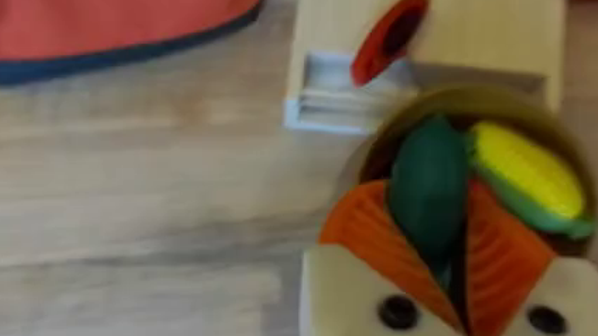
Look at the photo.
I'm trying to tell which is farther from the camera, the yellow corn cob at pixel (525, 174) or the spot at (571, 100). the spot at (571, 100)
Which is further into the scene, the spot at (348, 139) or the spot at (92, 332)? the spot at (348, 139)
Using depth, how far is the yellow corn cob at pixel (525, 174) from the spot at (571, 100)? A rough figure will do. 0.17 meters
Next, the distance between the spot at (296, 146) and the spot at (348, 139). A rough figure will do. 0.04 meters
distance camera the spot at (217, 137)
A rough figure will do. 0.41 meters
From where this photo was taken, how far away is the spot at (64, 260)? A rough figure will do. 0.37 meters
Tell me how far into the scene the spot at (273, 311) sits, measured from the camera. A rough figure will do. 0.37 meters
What's the spatial distance between the spot at (217, 137) and the spot at (64, 260)? A rough figure will do. 0.15 meters
